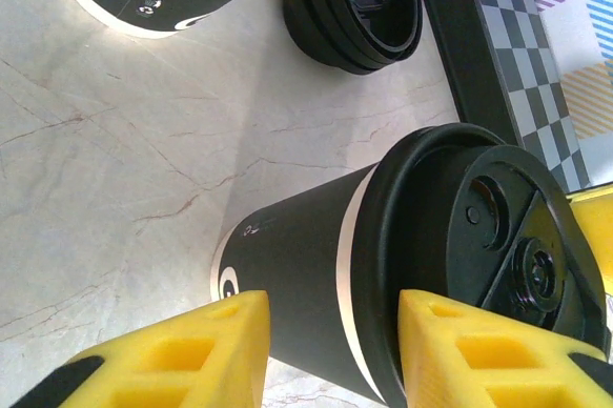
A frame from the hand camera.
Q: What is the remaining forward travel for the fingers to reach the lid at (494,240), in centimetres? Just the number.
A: 1.9
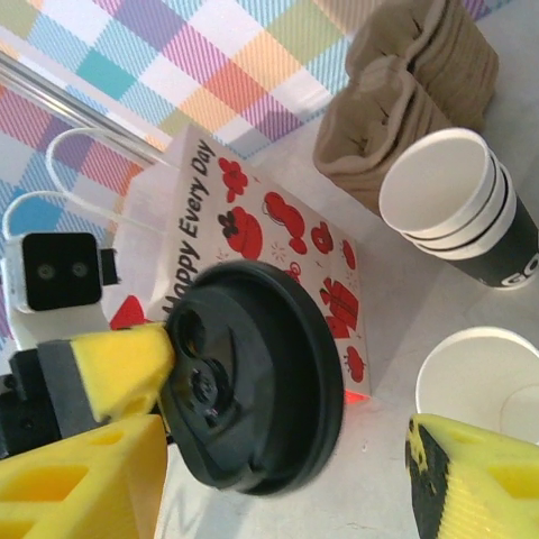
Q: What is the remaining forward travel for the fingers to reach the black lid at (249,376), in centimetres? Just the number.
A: 4.7
